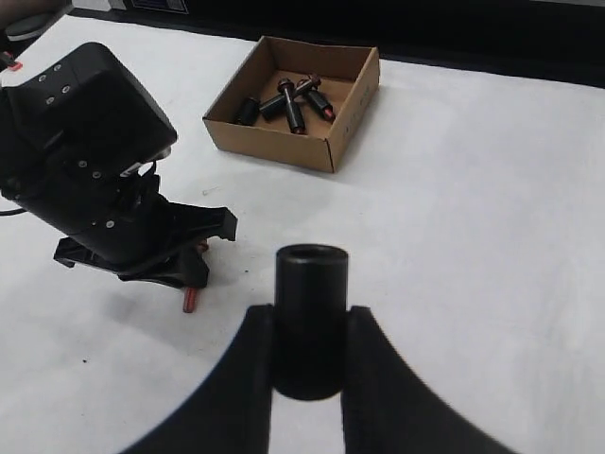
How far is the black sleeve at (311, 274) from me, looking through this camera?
10.5 cm.
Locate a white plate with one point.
Not in frame.
